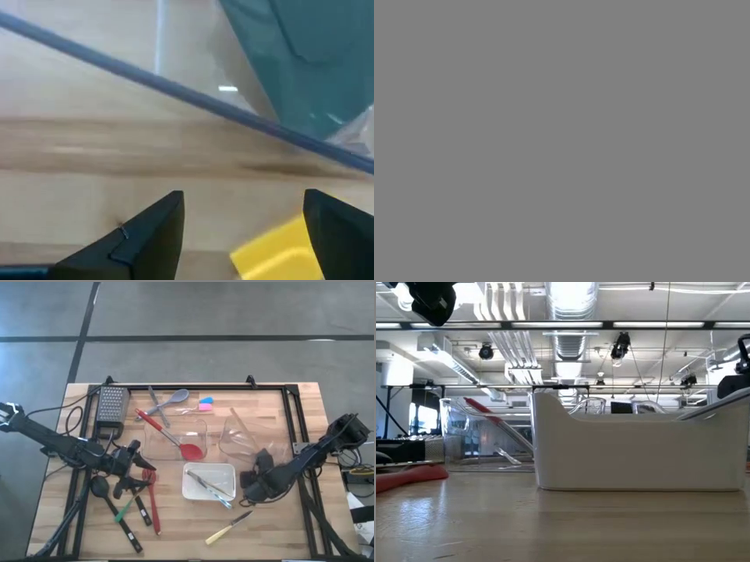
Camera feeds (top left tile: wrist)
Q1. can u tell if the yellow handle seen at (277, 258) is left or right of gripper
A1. right

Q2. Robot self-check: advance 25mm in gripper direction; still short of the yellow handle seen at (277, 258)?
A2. no

